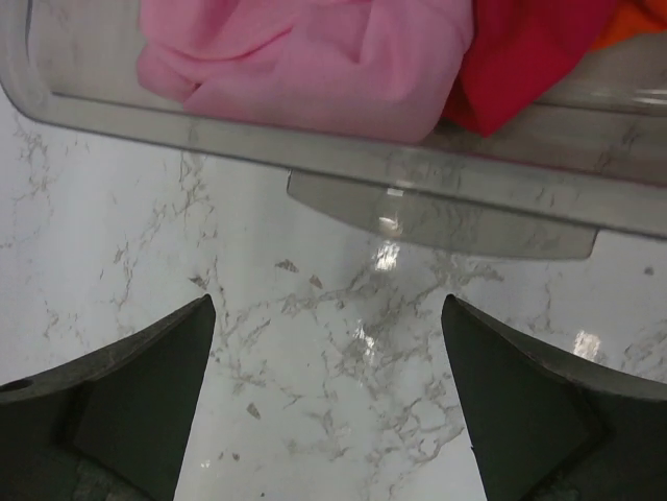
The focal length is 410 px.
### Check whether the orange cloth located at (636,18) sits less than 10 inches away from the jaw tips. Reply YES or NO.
YES

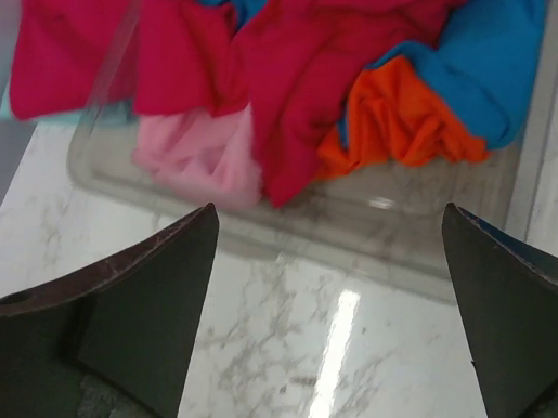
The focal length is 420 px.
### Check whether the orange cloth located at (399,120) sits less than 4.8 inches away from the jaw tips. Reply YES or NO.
NO

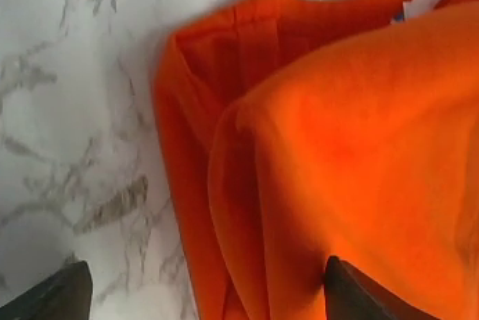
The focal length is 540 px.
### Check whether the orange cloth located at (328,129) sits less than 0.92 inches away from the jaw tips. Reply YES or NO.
NO

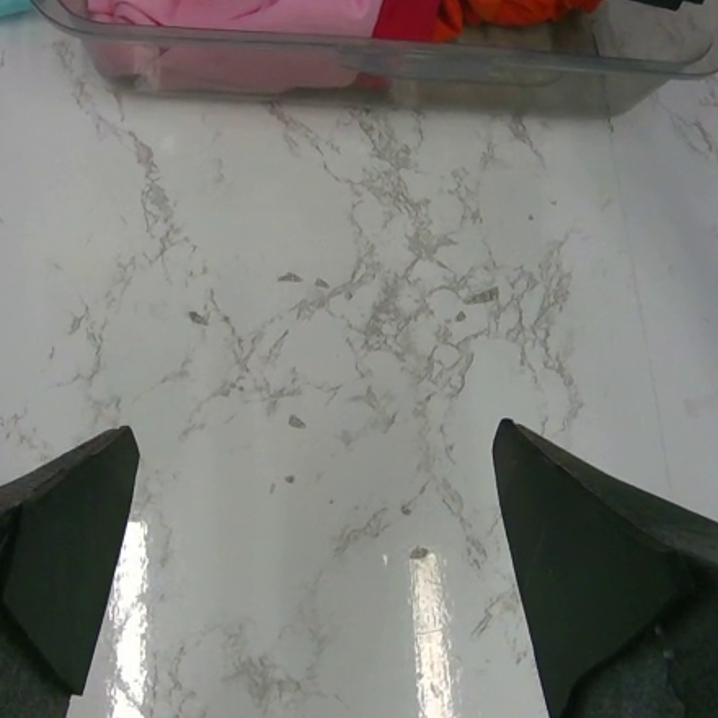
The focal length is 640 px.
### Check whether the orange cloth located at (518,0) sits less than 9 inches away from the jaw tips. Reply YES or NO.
NO

